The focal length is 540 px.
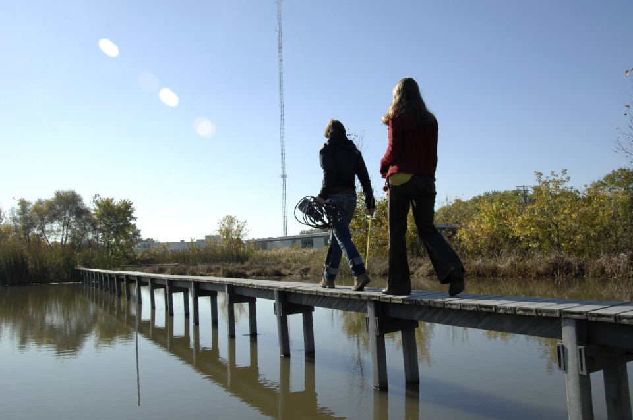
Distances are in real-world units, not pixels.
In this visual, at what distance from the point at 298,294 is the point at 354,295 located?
1.57 m

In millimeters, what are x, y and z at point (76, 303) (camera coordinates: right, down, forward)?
(-7161, 2807, 16125)

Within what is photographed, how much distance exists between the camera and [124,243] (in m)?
45.4

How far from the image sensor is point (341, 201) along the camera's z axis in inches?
224

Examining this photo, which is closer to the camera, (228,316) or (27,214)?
(228,316)

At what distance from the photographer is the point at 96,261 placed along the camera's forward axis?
3095 cm

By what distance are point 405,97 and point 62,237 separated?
55.7 m

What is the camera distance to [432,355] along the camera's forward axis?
6664 mm

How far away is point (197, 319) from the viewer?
1057cm

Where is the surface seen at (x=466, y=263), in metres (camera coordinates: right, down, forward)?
(5.16, 1.85, 18.56)

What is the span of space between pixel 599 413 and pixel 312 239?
61.9 m

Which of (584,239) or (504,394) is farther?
(584,239)

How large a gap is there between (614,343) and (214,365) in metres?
5.00

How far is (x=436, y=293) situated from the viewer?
15.9 feet

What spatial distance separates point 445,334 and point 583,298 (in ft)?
11.9

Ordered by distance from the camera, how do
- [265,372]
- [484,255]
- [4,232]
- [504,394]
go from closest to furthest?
1. [504,394]
2. [265,372]
3. [484,255]
4. [4,232]

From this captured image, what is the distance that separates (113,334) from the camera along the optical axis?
9766mm

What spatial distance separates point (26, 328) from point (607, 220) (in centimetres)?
1634

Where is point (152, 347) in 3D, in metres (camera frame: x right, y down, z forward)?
(-2.54, 2.13, 8.38)

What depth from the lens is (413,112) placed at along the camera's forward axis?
14.8 ft

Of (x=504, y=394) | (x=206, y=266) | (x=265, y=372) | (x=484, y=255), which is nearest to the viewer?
(x=504, y=394)

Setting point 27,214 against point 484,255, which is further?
point 27,214

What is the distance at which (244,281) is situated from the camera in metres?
8.39
